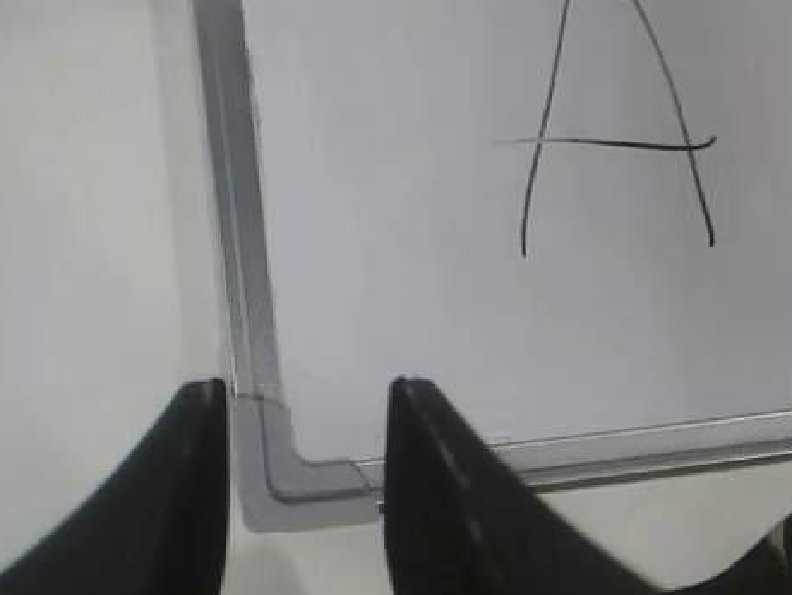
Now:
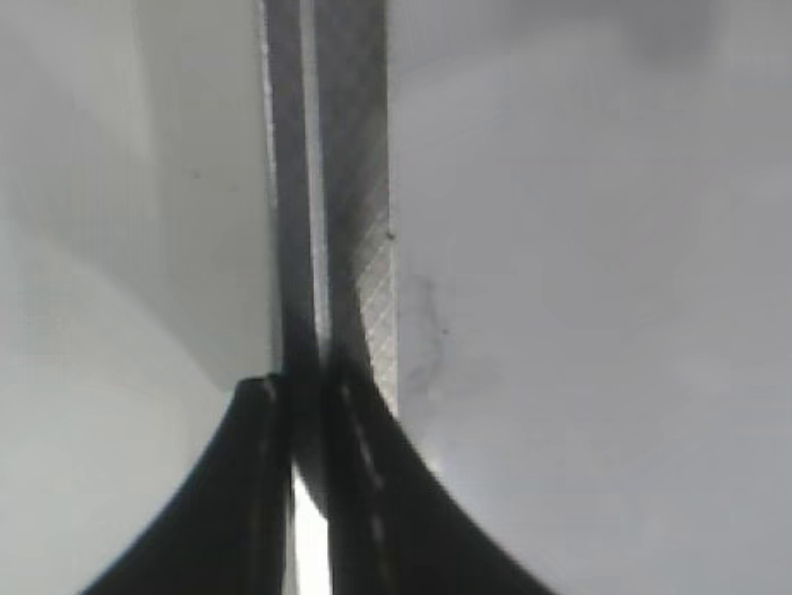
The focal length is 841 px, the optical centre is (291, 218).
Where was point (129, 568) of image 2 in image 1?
on the gripper
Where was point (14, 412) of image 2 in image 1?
out of view
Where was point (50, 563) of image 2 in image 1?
out of view
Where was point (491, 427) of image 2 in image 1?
out of view
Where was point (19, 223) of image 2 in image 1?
out of view
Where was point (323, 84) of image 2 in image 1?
out of view
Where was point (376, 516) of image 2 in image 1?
on the gripper
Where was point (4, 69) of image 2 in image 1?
out of view
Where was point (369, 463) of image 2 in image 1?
on the gripper
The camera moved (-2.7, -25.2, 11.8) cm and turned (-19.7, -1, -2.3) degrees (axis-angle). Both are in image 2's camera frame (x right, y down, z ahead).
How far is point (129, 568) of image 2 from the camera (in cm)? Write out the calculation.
Same point in image 1: it moves with the camera, so can't triangulate
Depth ~ 7.3 cm
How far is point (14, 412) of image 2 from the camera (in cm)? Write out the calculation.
Same point in image 1: out of view, so can't triangulate
Depth ~ 13.6 cm
